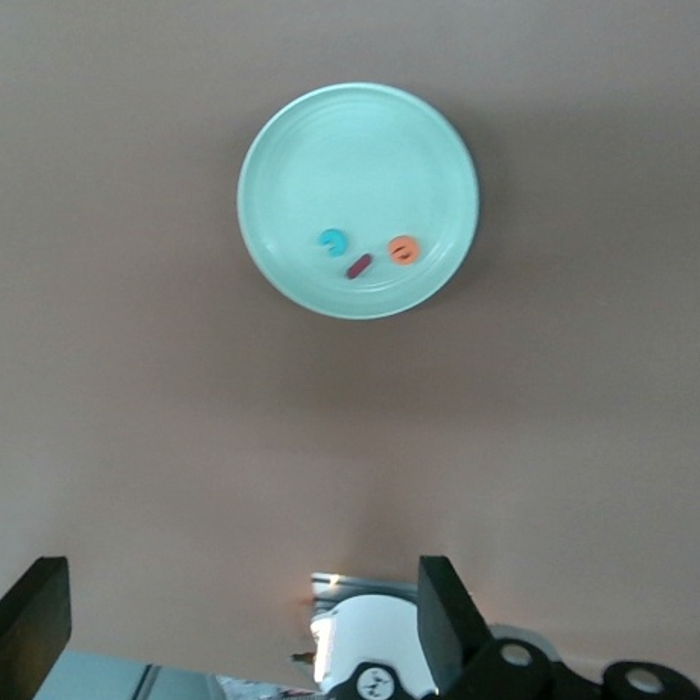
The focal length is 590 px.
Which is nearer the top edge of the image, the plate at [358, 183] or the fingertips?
the plate at [358, 183]

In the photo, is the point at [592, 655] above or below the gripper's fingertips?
below

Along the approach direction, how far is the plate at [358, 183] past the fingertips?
13.7 in

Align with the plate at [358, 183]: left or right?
right

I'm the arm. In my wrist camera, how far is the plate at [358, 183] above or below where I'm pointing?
6.7 in up

